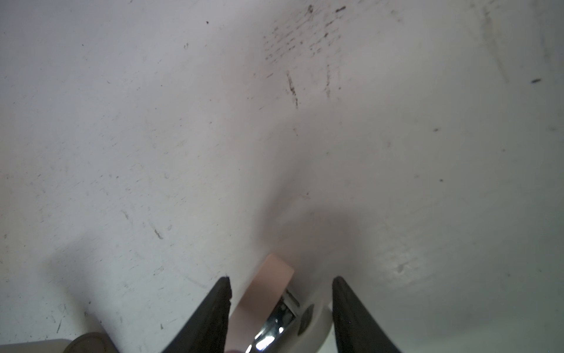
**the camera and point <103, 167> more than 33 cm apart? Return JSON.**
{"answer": false}

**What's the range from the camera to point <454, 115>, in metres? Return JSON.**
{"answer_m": 0.097}

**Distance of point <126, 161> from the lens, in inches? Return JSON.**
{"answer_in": 5.6}

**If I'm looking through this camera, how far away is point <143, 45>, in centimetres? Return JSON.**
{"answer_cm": 14.3}

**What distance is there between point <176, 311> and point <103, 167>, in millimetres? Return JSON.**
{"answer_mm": 112}

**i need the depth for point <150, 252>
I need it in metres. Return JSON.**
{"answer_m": 0.137}

